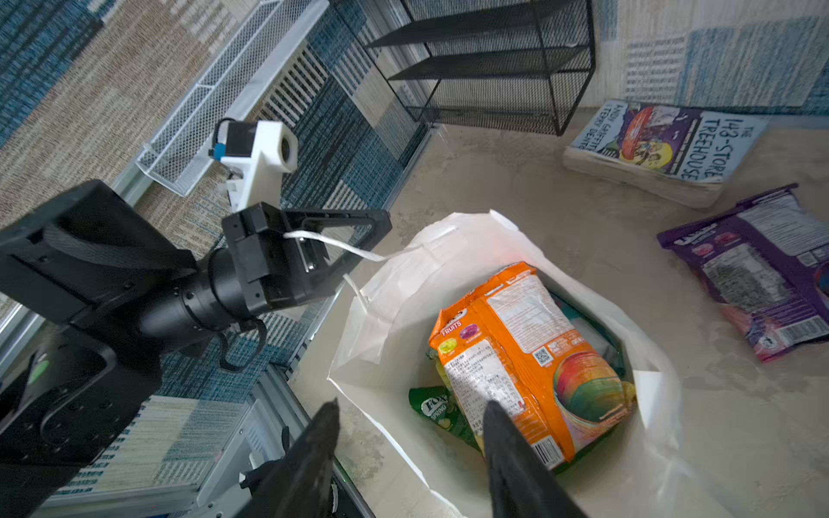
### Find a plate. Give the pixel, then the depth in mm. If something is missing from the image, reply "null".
null

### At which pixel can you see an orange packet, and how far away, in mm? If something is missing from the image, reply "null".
(529, 354), 239 mm

